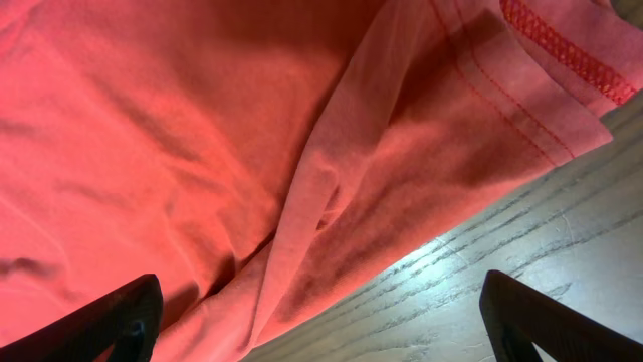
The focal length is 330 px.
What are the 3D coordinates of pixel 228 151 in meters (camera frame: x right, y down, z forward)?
(-0.044, -0.014, 0.161)

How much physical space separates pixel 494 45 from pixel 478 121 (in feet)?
0.092

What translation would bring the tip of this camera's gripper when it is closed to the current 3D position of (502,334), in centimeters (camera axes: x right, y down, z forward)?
(4.9, 0.6, -1.0)

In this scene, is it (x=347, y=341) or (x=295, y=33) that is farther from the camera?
(x=347, y=341)

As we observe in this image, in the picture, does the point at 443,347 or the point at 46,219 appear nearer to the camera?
the point at 443,347

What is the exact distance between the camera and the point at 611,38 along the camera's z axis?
0.109m

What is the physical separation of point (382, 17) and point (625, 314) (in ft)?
0.549

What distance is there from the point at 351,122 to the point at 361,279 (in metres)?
0.080

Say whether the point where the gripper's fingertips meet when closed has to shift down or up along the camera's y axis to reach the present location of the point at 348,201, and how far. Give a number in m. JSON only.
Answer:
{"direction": "up", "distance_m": 0.025}

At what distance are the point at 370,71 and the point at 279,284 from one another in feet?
0.378

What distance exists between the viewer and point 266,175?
0.160 metres

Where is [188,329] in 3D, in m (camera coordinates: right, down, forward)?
(-0.081, 0.094, 0.203)

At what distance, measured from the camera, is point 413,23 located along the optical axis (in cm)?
12.4

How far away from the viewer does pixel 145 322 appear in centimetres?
8.7

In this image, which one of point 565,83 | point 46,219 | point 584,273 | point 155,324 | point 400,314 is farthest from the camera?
point 46,219

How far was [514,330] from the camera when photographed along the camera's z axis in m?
0.082

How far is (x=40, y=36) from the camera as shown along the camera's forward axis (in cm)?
16.2

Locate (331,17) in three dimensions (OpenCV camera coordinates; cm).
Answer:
(0.5, -6.5, 13.0)

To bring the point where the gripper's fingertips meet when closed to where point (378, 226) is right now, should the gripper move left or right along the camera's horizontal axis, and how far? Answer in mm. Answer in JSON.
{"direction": "right", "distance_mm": 29}

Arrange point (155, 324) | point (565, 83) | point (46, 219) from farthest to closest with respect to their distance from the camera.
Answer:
point (46, 219)
point (565, 83)
point (155, 324)

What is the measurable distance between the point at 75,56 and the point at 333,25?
0.131 m

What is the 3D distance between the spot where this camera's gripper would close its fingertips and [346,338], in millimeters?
108

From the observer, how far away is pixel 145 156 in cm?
17.3

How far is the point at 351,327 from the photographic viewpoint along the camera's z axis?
0.182m

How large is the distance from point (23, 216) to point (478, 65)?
0.907ft

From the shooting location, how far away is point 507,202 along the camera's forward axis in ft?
0.458

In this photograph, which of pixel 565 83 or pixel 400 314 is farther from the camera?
pixel 400 314
